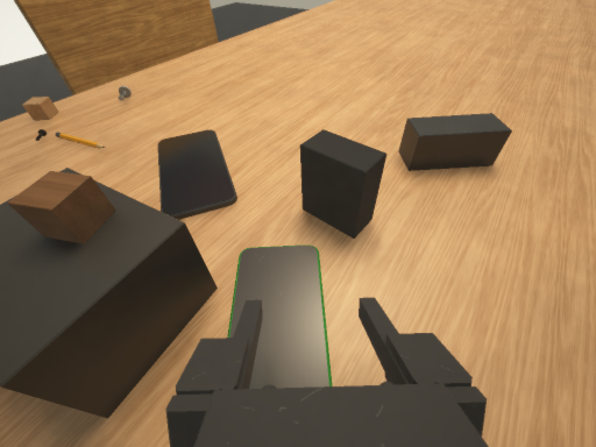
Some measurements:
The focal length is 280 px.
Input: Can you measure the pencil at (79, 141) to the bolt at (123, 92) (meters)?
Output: 0.143 meters
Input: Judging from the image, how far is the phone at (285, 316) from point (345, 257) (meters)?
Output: 0.074 meters
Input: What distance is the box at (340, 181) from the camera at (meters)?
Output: 0.218 meters
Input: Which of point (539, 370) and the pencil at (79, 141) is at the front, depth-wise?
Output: point (539, 370)
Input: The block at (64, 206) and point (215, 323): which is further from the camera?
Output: point (215, 323)
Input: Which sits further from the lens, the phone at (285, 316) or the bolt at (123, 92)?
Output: the bolt
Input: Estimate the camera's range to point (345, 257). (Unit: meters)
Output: 0.238 meters
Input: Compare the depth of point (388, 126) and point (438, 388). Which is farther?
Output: point (388, 126)
